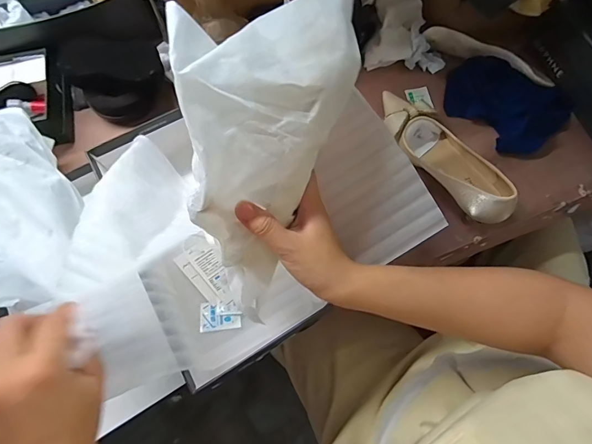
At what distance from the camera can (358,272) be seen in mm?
331

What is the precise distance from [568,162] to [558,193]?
0.05 metres

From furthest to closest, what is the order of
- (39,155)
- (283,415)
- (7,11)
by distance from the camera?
(283,415) > (7,11) > (39,155)

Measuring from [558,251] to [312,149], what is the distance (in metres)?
0.52

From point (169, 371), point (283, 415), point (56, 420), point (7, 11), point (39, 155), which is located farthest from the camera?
point (283, 415)

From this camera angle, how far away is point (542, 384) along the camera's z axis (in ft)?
0.96

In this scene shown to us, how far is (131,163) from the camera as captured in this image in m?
0.41

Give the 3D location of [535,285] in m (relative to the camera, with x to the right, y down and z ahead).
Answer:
(0.203, 0.053, 0.311)

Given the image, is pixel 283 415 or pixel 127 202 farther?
pixel 283 415

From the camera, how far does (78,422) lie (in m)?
0.28

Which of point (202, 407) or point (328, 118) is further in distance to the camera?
point (202, 407)

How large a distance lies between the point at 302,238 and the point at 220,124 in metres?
0.11

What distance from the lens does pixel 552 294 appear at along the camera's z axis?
0.30 m

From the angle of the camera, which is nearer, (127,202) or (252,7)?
(127,202)

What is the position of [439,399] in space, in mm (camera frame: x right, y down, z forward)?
(159, 193, 423)

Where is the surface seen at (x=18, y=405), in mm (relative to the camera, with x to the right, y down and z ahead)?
(-166, 109, 255)

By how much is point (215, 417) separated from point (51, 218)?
2.642ft

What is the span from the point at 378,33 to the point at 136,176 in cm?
40.0

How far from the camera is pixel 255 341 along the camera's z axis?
0.46 meters

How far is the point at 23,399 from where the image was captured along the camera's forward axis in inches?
10.05

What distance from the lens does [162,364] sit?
1.228 feet

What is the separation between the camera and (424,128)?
1.683 ft

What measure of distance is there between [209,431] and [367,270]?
92.8cm
